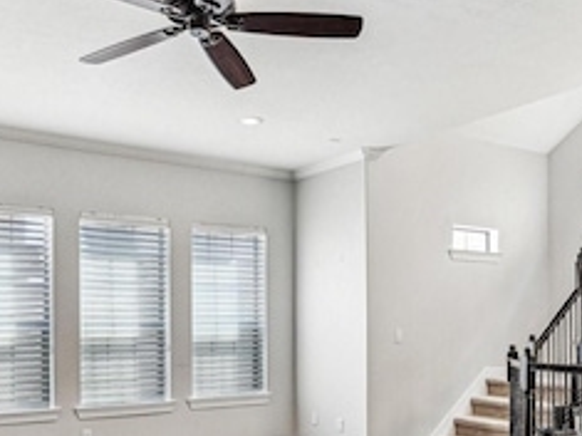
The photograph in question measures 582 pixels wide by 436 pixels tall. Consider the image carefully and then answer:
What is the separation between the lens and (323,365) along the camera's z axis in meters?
6.54

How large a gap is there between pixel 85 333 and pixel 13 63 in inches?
98.6

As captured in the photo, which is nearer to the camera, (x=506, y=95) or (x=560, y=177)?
(x=506, y=95)

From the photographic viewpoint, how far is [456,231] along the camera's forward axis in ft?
23.5

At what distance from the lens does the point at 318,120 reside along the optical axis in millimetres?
5369

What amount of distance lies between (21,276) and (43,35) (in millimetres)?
2439

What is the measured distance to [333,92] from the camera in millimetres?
4739

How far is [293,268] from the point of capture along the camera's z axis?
710cm

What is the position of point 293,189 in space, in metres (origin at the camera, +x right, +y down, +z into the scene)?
(0.01, -0.26, 7.24)

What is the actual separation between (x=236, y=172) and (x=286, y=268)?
116 cm

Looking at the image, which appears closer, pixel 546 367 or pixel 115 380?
pixel 546 367

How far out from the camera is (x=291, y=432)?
6763 millimetres

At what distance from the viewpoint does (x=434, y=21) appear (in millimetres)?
3670

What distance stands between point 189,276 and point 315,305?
1.38 m

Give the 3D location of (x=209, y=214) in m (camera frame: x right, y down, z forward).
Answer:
(-0.83, 0.01, 6.54)

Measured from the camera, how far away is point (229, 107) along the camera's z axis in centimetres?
499

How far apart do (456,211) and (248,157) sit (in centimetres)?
236

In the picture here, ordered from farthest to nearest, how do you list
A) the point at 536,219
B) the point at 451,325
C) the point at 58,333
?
the point at 536,219 → the point at 451,325 → the point at 58,333

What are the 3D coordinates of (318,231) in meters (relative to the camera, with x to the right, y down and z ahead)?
(0.27, 0.19, 6.86)

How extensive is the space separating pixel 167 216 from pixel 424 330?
9.31 feet

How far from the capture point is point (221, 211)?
21.8ft

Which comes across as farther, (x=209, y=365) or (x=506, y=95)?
(x=209, y=365)

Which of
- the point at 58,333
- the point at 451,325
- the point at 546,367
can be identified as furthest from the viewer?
the point at 451,325
